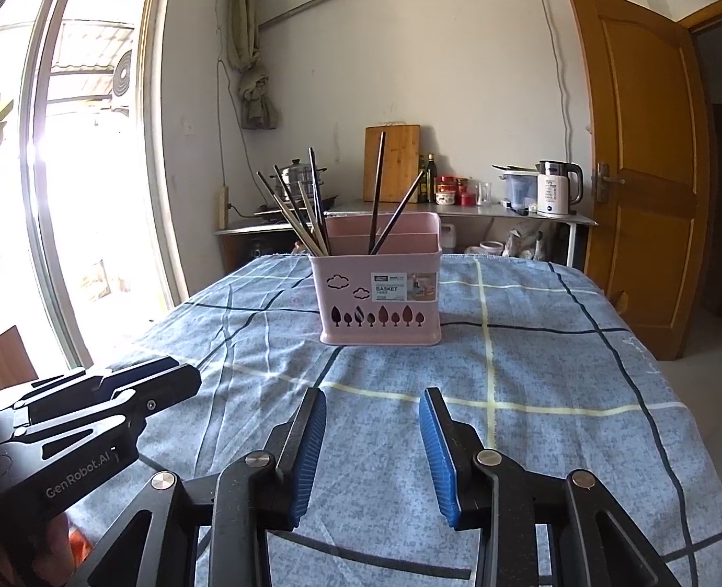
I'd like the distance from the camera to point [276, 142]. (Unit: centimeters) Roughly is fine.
~184 centimeters
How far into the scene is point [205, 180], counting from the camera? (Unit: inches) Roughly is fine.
~58 inches
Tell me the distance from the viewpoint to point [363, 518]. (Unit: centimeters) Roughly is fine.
~17 centimeters
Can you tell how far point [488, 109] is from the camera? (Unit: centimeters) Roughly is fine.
~142 centimeters
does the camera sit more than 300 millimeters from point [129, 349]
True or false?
true
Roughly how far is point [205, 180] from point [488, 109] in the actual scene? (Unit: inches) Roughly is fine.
~61 inches
